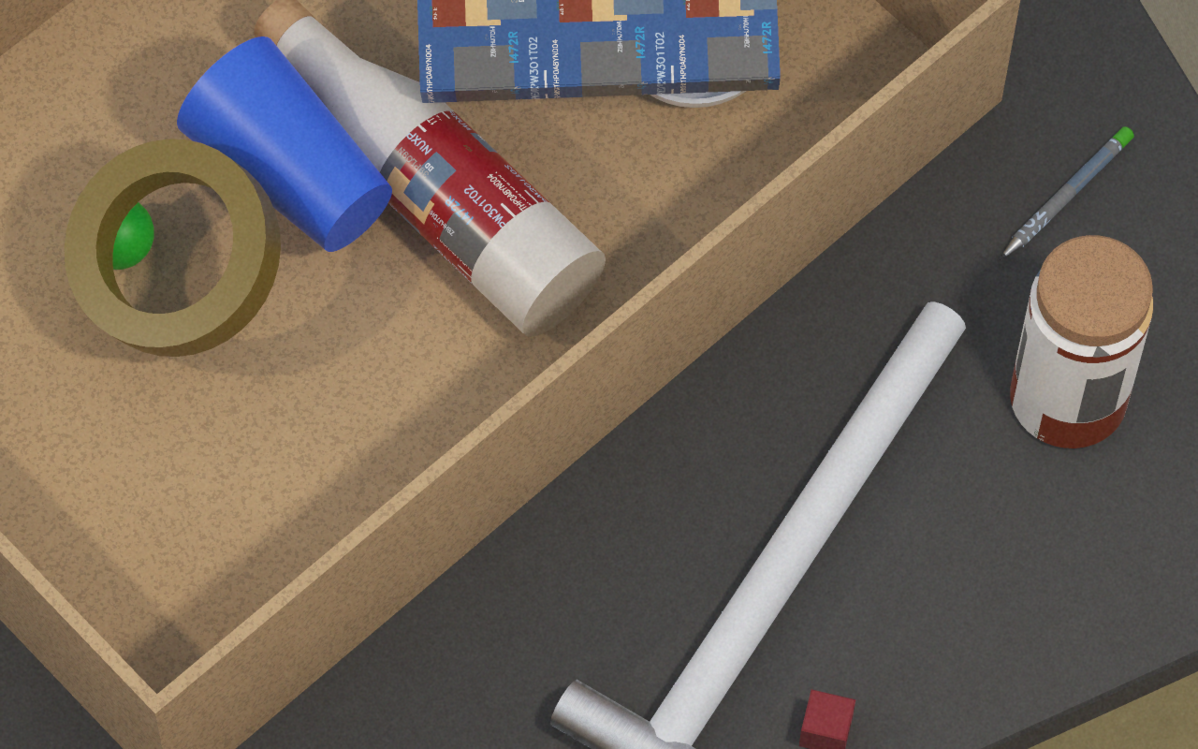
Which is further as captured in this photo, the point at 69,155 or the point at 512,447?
the point at 69,155

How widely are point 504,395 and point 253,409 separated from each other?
0.13m

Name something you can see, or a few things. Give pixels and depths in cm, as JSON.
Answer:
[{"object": "block", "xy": [826, 721], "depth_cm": 229.8}, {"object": "jar", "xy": [1082, 342], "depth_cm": 228.0}]

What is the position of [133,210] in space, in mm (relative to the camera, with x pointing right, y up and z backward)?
(-247, 87, -2403)

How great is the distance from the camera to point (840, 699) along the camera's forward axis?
2.30 metres

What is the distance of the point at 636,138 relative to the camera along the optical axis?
2.47 metres

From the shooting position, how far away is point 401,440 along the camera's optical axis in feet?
7.83

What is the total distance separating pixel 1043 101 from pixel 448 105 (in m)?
0.33

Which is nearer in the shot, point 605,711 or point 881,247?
point 605,711

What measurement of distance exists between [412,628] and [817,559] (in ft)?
0.70

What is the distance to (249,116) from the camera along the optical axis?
238.0cm

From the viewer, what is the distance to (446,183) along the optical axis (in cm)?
238.8

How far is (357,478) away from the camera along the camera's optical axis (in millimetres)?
2376

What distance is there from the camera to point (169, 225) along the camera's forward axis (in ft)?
8.01

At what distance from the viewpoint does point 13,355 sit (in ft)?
7.89

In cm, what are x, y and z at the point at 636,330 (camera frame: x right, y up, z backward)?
(1.9, 2.2, -231.2)

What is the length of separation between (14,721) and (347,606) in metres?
0.19
